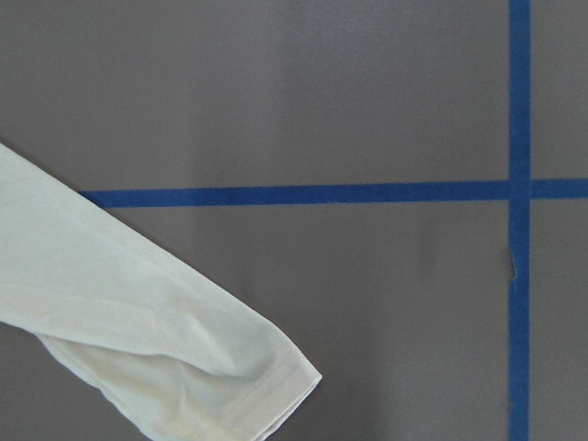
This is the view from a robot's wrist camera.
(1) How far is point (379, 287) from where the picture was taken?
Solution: 222 millimetres.
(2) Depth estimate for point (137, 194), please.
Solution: 240 millimetres.
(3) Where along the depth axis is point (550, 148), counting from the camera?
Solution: 208 millimetres.
